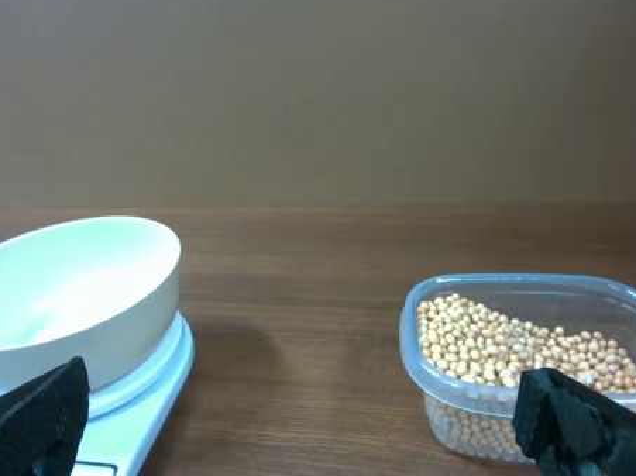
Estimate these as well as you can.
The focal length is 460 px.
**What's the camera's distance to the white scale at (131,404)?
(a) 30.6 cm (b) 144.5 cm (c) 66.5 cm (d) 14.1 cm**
a

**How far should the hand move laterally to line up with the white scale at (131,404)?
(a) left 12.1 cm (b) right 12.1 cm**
a

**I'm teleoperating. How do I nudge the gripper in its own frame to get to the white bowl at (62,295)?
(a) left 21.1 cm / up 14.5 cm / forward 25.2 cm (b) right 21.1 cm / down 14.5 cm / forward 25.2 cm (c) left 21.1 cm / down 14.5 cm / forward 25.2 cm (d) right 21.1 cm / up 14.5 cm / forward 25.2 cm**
c

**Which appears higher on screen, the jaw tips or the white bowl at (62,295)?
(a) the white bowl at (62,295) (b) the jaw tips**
a

